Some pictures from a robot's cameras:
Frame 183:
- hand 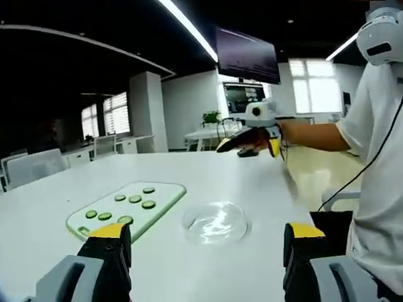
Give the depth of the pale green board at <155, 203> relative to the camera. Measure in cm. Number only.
34
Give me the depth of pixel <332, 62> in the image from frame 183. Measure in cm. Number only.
319
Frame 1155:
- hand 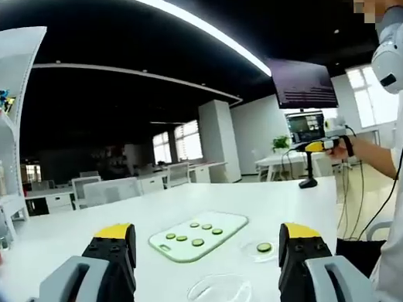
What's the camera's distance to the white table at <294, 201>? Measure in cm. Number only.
53
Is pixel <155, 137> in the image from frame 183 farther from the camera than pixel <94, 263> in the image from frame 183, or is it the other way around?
pixel <155, 137> in the image from frame 183
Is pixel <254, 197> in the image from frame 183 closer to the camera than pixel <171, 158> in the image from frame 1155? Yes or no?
Yes
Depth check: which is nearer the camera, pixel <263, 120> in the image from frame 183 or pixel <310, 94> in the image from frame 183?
pixel <263, 120> in the image from frame 183
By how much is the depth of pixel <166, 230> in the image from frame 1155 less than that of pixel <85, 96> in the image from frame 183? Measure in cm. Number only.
343
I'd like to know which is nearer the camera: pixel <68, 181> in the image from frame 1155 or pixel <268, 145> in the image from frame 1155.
pixel <68, 181> in the image from frame 1155
